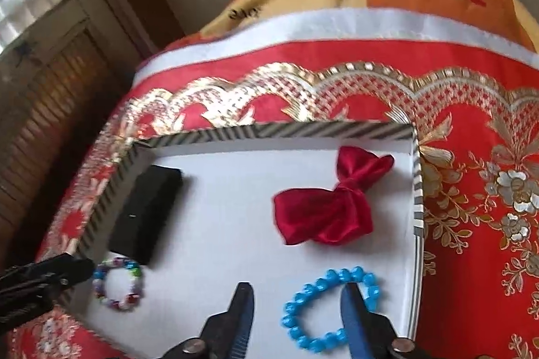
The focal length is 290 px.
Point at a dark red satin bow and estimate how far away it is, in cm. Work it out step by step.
Location: (337, 215)
Opposite edges: (285, 241), (393, 161)
Size in pixels = sqrt((393 - 285)^2 + (241 - 161)^2) = 134 px
Physical size ≈ 10.3 cm
Distance from the camera = focal length * physical size / size in pixels = 290 * 10.3 / 134 = 22.3 cm
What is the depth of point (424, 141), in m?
0.25
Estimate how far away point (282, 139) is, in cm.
27.0
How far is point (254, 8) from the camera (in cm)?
34.8
